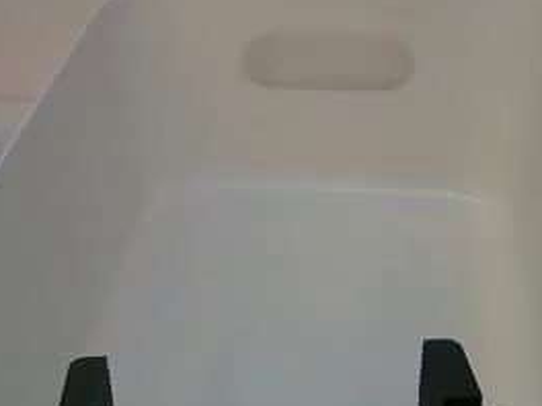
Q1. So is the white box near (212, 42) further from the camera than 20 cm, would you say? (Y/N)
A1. Y

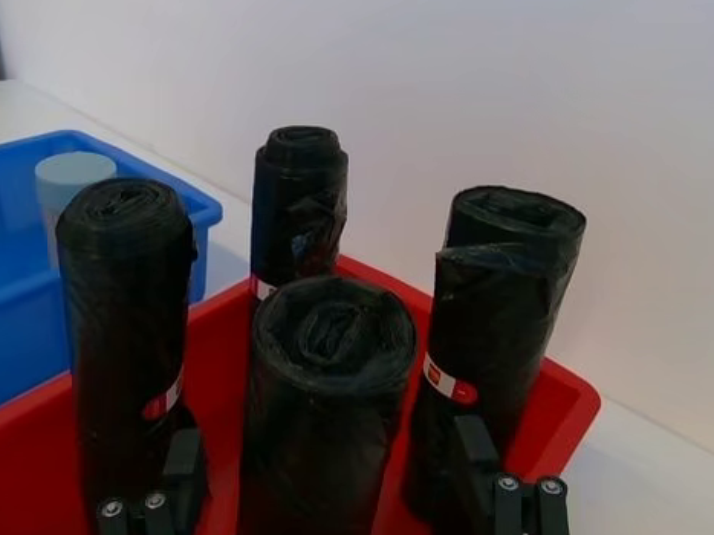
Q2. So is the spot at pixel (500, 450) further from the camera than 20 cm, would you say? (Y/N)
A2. Y

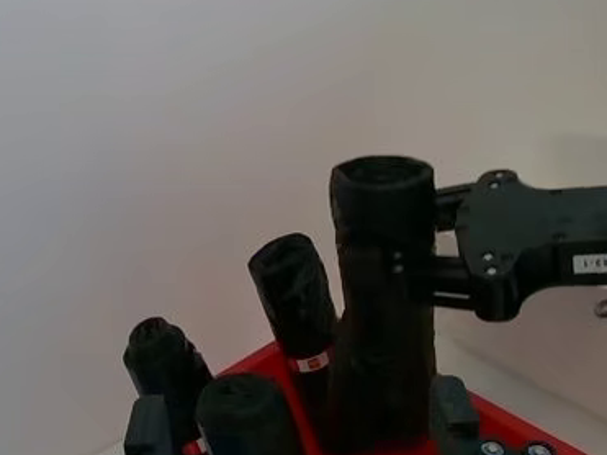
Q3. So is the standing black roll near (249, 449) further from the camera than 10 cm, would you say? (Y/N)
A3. Y

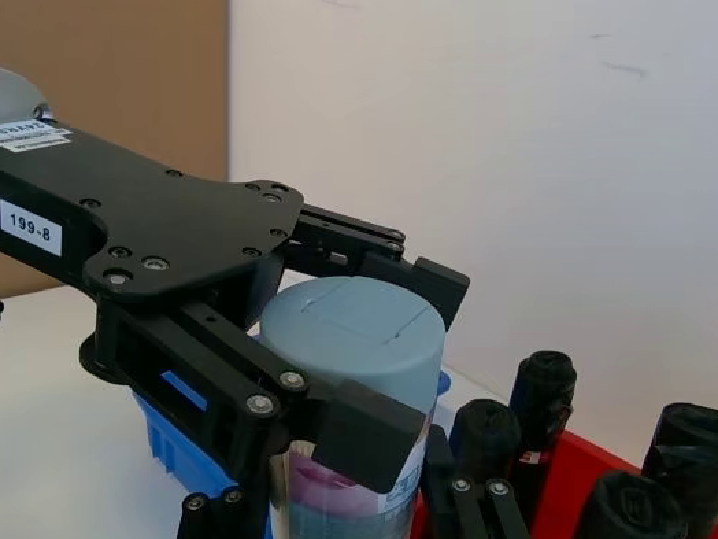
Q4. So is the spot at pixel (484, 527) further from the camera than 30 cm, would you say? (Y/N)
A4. N

